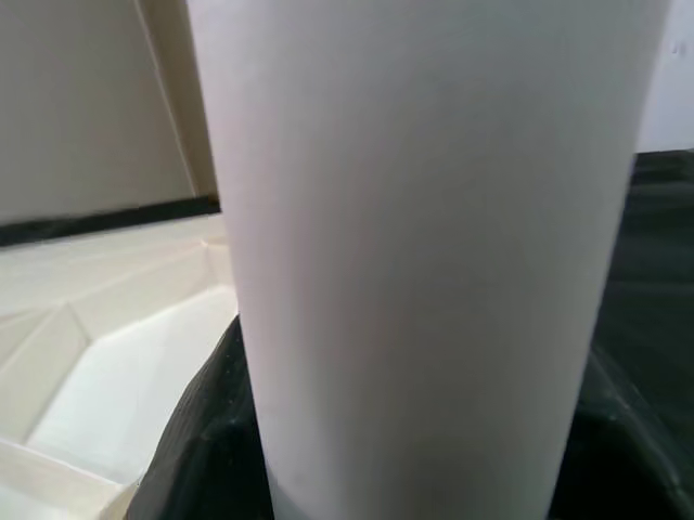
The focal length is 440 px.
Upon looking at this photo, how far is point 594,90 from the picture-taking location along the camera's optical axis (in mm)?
44

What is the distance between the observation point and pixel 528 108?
0.042 m

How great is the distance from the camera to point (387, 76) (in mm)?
40

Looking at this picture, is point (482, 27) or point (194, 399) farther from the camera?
point (194, 399)

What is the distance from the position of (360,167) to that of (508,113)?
15 millimetres

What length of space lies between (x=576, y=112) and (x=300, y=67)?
0.090 ft

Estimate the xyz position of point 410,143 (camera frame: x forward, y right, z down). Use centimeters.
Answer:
(4.2, 0.6, -1.1)

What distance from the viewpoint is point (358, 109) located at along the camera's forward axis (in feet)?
0.136

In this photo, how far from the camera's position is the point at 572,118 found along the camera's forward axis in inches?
1.73

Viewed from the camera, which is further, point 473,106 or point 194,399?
point 194,399

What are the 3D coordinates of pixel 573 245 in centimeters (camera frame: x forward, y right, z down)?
(5.1, 2.6, -0.1)

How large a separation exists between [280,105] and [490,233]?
0.99 inches

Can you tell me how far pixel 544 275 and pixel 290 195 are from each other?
0.030 metres

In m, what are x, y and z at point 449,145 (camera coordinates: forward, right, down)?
(0.042, 0.010, -0.010)

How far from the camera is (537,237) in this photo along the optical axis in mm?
48

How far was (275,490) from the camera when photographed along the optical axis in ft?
0.197

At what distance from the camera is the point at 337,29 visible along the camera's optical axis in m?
0.039

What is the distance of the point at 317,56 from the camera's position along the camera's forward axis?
0.041m
